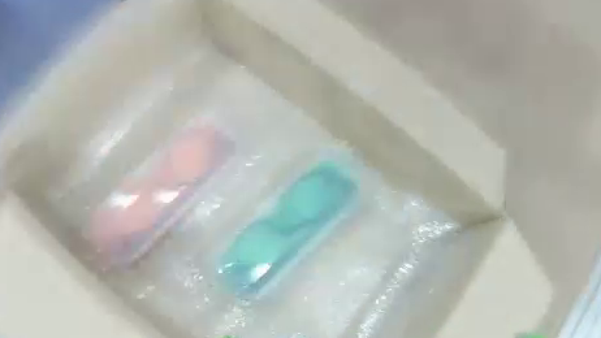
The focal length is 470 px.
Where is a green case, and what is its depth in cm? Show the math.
Location: (290, 226)
Endpoints: (228, 283), (343, 174)
Size in pixels = √((343 − 228)² + (283 − 174)²) = 158 px
Actual size ≈ 15.7 cm
Distance from the camera = focal length × actual size ÷ size in pixels = 470 × 15.7 ÷ 158 = 46.7 cm
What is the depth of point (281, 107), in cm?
47.6
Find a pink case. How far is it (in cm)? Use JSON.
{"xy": [160, 191], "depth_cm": 42.7}
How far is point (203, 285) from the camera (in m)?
0.422
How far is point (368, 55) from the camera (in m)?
0.447
